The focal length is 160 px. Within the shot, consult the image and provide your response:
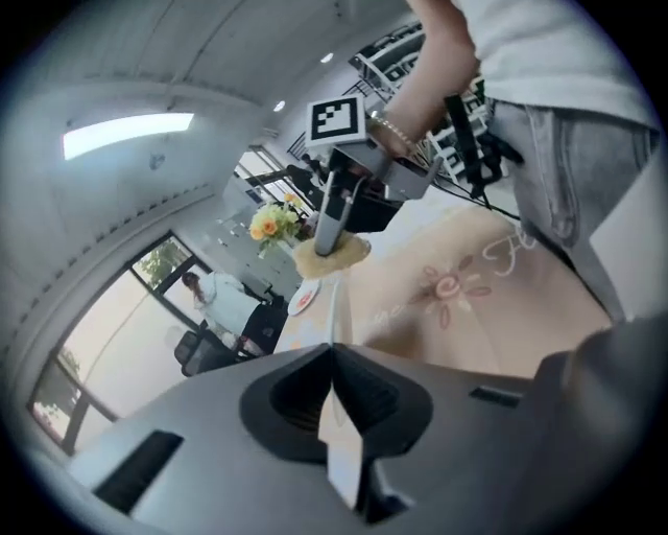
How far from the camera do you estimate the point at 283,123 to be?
11.500ft

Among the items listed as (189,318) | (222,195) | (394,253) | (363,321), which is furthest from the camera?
(222,195)

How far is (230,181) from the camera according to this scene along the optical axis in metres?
2.810

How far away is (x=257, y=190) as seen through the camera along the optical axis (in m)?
3.206

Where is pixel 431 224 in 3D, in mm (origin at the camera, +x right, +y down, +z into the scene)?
(217, -91, 307)

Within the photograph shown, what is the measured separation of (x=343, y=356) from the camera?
0.294 ft

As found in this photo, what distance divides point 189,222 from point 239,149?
5.223ft

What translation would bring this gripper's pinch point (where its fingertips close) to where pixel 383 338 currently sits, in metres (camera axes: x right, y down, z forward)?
(0.068, 0.054, 0.105)

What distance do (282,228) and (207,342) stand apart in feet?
5.213

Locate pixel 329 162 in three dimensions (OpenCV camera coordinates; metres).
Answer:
(-0.003, -0.110, 0.150)

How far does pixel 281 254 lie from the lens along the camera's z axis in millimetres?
2533

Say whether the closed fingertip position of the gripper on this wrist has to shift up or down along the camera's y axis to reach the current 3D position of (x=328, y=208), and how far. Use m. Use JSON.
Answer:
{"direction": "up", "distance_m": 0.117}

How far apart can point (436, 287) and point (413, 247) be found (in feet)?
0.405

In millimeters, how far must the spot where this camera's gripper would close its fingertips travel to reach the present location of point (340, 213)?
125

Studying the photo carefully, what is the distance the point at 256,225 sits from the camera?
1.304 feet

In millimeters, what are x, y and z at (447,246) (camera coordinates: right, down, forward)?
(198, -34, 236)

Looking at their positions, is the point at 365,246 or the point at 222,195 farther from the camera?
the point at 222,195

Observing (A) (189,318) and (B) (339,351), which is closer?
(B) (339,351)

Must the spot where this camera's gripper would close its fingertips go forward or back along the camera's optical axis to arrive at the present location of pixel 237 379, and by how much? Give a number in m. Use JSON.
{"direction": "back", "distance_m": 0.055}

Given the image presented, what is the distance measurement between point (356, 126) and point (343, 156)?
0.106 ft

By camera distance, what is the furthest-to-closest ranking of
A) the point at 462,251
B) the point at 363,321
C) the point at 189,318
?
1. the point at 189,318
2. the point at 363,321
3. the point at 462,251

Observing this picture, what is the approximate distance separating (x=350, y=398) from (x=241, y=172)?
14.161 feet

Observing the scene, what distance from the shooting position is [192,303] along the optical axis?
1.886 m

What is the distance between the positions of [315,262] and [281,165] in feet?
16.648

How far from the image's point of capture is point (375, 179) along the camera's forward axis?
0.158 meters

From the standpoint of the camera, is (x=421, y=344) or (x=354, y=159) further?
(x=421, y=344)

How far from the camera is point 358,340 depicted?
0.809 ft
